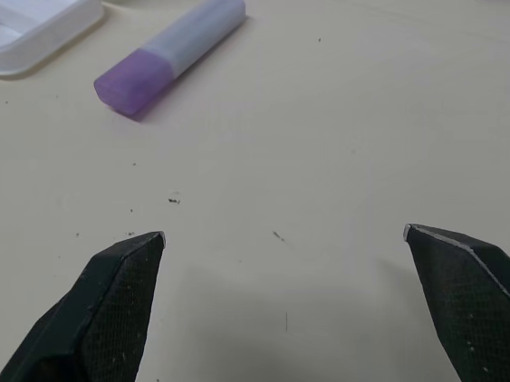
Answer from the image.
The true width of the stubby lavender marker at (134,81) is 1.0 inches.
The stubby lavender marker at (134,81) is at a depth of 7.0 inches.
